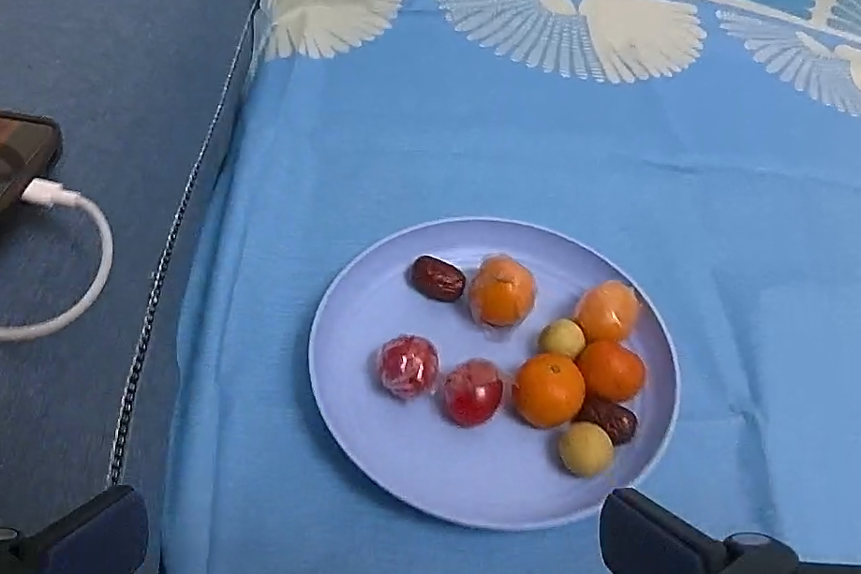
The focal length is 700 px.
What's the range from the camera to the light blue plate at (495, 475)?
34.4cm
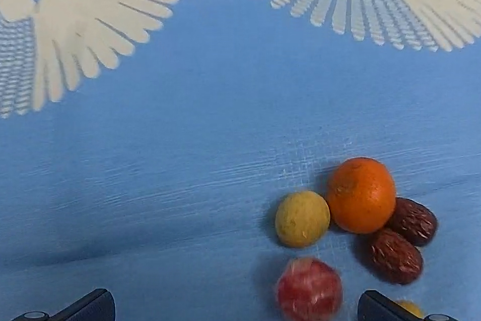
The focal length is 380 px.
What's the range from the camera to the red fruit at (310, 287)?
16.1cm
